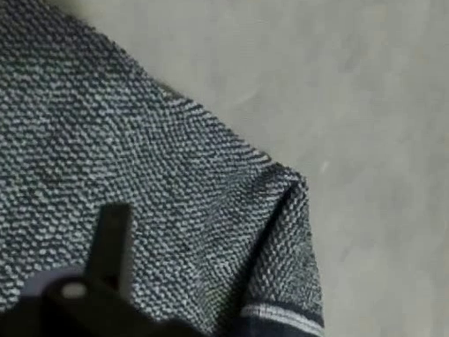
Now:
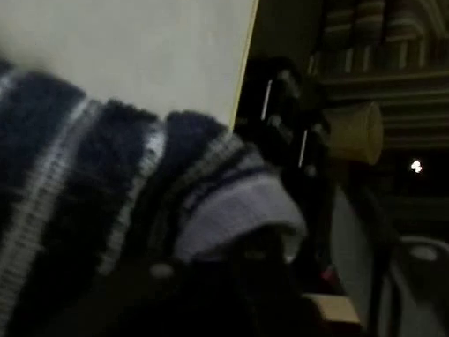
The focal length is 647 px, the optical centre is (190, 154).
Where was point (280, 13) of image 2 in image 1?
out of view
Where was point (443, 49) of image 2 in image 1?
out of view
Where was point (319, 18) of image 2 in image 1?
out of view
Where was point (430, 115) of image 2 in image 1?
out of view
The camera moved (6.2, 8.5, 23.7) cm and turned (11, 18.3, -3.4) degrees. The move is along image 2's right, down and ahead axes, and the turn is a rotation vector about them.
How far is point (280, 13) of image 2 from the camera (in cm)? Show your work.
Match in image 1: out of view, so can't triangulate
Depth by eye ~ 277.2 cm
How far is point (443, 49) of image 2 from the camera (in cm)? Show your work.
Match in image 1: out of view, so can't triangulate
Depth by eye ~ 300.2 cm
